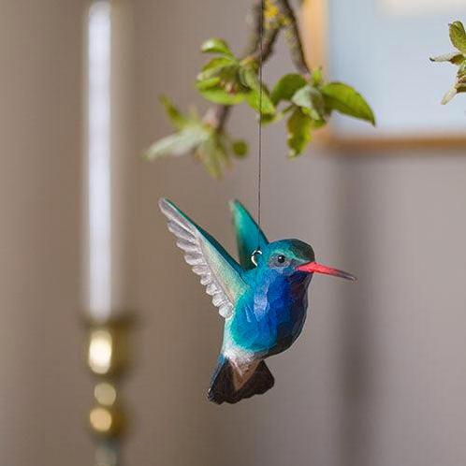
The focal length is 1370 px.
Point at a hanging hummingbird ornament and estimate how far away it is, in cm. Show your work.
Location: (249, 296)
Edge pixels: (232, 202), (266, 389)
Size in pixels = √((266 - 232)² + (389 - 202)²) = 190 px
Actual size ≈ 8.4 cm
Distance = focal length · actual size / size in pixels = 1370 · 8.4 / 190 = 60.6 cm
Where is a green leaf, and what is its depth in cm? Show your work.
Location: (178, 142)
Edge pixels: (144, 155), (207, 131)
Size in pixels = √((207 - 144)² + (155 - 131)²) = 67 px
Actual size ≈ 3.5 cm
Distance = focal length · actual size / size in pixels = 1370 · 3.5 / 67 = 71.6 cm
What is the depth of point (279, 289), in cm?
59.1
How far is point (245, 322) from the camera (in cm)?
59.9
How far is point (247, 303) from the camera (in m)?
0.601
